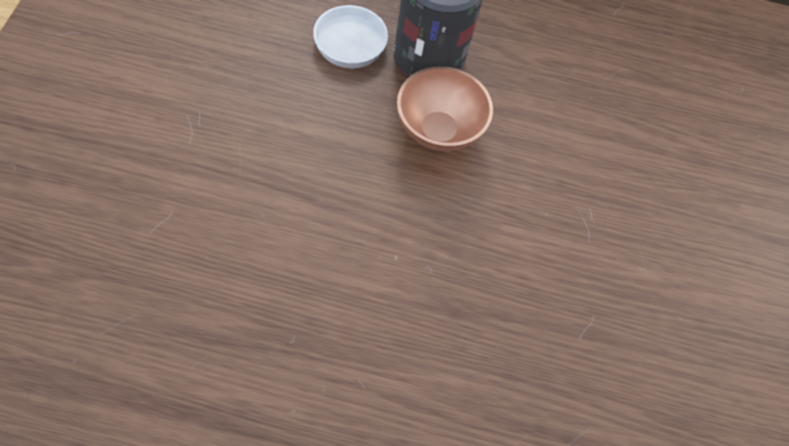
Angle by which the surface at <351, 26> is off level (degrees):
0
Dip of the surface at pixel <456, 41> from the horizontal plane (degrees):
90
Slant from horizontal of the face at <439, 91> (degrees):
49
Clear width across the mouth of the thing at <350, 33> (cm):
7
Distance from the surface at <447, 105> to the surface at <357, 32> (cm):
13
